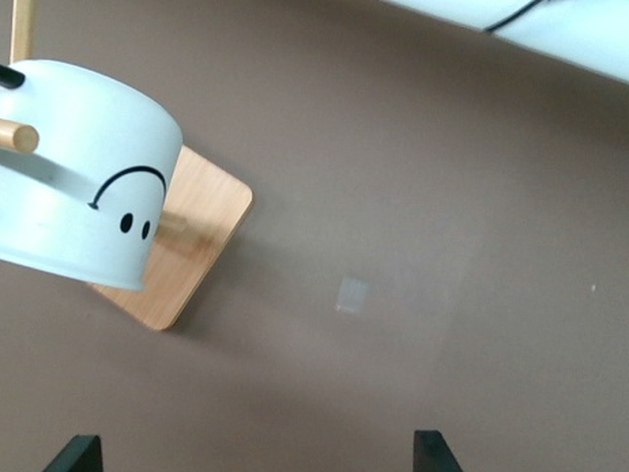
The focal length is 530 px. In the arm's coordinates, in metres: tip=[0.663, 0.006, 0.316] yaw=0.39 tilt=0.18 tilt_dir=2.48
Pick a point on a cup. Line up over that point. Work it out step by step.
Cup: at (70, 208)
Where the gripper would land: (316, 336)
Error right in the image ≈ -0.084 m
Error up in the image ≈ 0.082 m
Image right, in the arm's axes = (cos(yaw), sin(yaw)) = (cos(0.39), sin(0.39)) = (0.925, 0.380)
Image up, in the arm's axes = (-sin(yaw), cos(yaw)) = (-0.380, 0.925)
Move = error right × image right + error up × image up = -0.084 × (0.925, 0.380) + 0.082 × (-0.380, 0.925) = (-0.109, 0.044) m
Goal = tip + move = (0.663, 0.006) + (-0.109, 0.044) = (0.554, 0.050) m
Distance to move = √((-0.109)² + 0.044²) = 0.118 m
Lined up before moving (within 0.02 m)? 0.118 ≥ 0.02, so no
